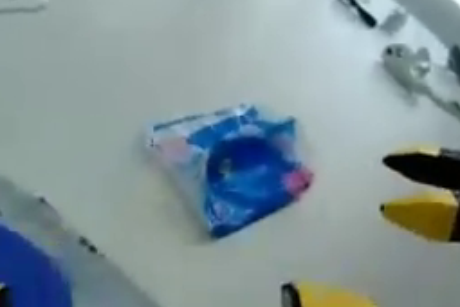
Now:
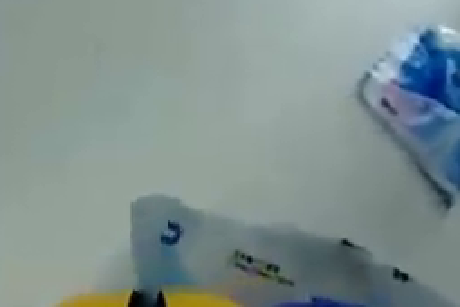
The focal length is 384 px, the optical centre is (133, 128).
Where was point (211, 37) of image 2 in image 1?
[36, 86]
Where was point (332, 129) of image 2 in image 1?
[99, 155]
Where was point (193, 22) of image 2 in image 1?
[29, 76]
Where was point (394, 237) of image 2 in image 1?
[127, 239]
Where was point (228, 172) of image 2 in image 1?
[0, 156]
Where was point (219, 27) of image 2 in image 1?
[45, 82]
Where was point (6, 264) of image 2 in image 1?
out of view
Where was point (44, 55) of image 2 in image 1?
out of view
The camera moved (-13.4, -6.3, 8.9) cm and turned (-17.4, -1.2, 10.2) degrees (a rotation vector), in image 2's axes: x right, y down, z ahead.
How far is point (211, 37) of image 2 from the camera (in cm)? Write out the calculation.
Match in image 1: (36, 86)
Lens distortion: small
Corrected for the turn = (36, 86) rotated by (17.4, 1.2, -10.2) degrees = (20, -20)
Parallax in x = 20 − 211 = -191 px
Pixels from centre = 20 − 133 = -113 px
Depth = (focal length × move right − pixels from centre × move ahead) ÷ parallax = (384 × (-13.4) − (-113) × 8.9) ÷ (-191) = (-5145.6 − (-1005.7)) ÷ (-191) = -4139.9 ÷ (-191) = 21.7 cm
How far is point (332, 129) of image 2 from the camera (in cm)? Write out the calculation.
Match in image 1: (99, 155)
Lens distortion: too large to triangulate
Depth by eye ≈ 19.3 cm
